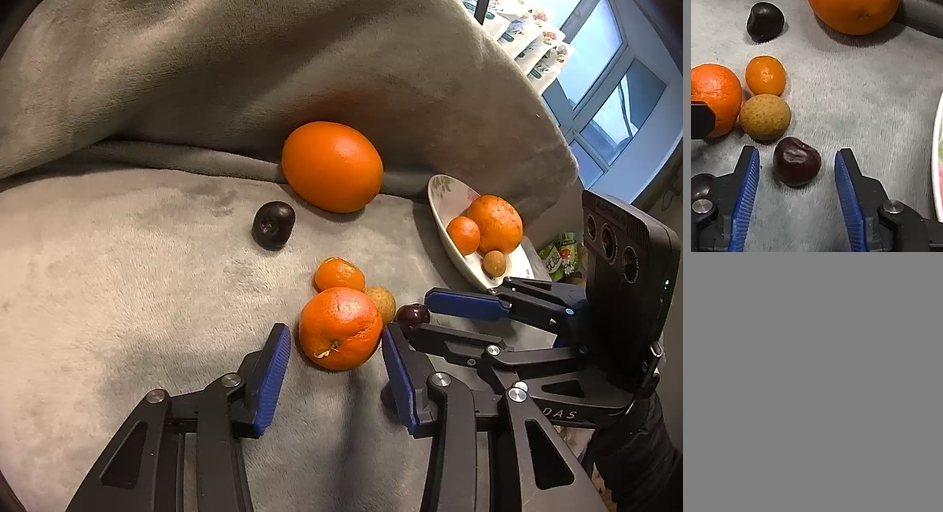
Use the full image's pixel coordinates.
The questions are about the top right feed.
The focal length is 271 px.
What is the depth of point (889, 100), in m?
0.148
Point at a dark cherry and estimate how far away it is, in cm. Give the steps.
Pixel: (796, 161)
Edge pixels: (774, 152), (816, 176)
Apparent size = sqrt((816 - 774)^2 + (176 - 152)^2) = 48 px
Physical size: about 2.3 cm
Depth = focal length * physical size / apparent size = 271 * 2.3 / 48 = 13.0 cm
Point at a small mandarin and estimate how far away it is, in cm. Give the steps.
Pixel: (766, 76)
Edge pixels: (744, 74), (786, 76)
Apparent size = sqrt((786 - 744)^2 + (76 - 74)^2) = 42 px
Physical size: about 2.4 cm
Depth = focal length * physical size / apparent size = 271 * 2.4 / 42 = 15.5 cm
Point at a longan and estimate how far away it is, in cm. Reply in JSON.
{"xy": [764, 116], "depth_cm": 13.6}
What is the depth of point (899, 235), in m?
0.063
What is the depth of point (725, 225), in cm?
7.0
